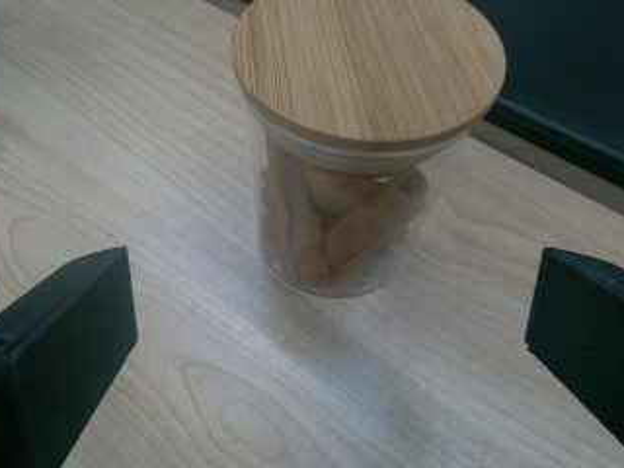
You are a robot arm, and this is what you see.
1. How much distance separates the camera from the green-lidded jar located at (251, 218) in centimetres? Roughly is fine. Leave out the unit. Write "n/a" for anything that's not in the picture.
n/a
2. Is the jar located at (365, 147) nearer than 4 cm to the camera or not? Reply YES or NO. Write "n/a" for anything that's not in the picture.
NO
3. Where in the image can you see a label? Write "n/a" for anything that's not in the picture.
n/a
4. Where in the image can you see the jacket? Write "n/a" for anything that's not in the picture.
n/a
5. What's the range from the camera to the point at (131, 229) in centimetres? Roughly is fine. Leave out the unit.
14
6. How far from the point at (441, 299) is the point at (231, 125) in centimetres? Roughly is fine. Leave out the unit.
10
